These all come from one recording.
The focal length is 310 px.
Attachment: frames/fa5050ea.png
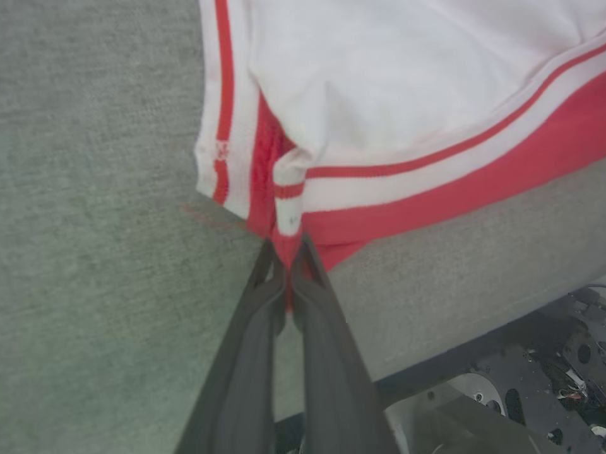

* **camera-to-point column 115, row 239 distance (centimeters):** 9
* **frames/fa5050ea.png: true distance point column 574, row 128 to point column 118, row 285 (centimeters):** 19
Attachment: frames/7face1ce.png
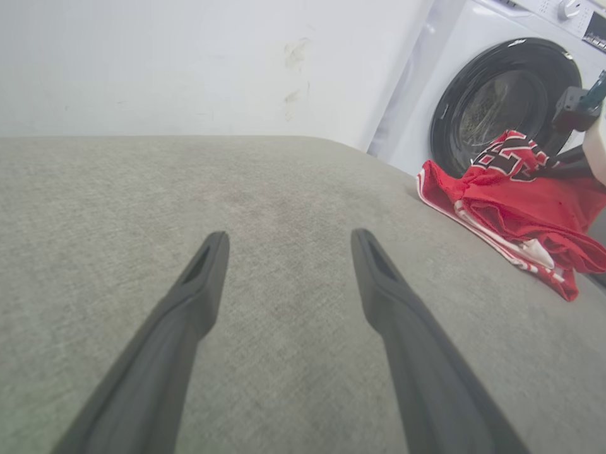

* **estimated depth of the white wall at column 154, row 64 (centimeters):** 45
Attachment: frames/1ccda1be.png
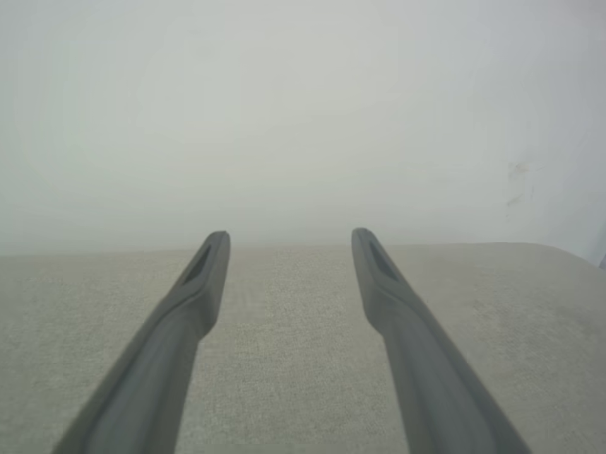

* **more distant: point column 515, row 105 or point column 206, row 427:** point column 515, row 105
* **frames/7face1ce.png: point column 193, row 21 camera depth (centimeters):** 46
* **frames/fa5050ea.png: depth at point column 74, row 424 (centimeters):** 9
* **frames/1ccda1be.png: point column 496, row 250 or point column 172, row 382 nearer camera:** point column 172, row 382
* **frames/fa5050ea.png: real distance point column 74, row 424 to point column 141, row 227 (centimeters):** 7
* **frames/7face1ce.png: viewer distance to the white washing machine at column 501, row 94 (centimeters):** 89
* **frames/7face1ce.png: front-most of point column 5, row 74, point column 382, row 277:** point column 382, row 277
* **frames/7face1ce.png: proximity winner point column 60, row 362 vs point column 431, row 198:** point column 60, row 362
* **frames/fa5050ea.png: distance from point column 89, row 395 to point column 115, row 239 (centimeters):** 5
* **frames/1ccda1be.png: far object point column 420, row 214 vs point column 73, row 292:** point column 420, row 214
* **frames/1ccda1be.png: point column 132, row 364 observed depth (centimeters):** 6
